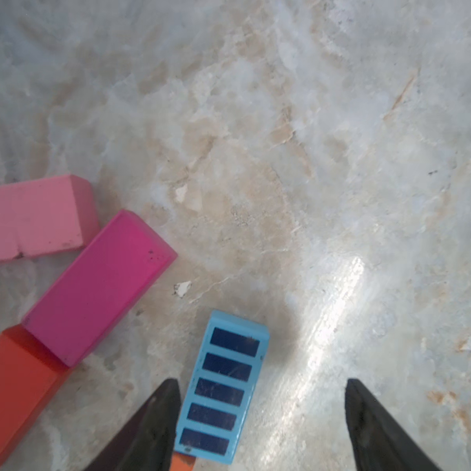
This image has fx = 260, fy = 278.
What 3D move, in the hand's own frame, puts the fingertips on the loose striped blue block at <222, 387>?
Left: 0.019 m, then down: 0.022 m, then forward: 0.016 m
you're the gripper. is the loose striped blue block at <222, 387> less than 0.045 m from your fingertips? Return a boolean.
True
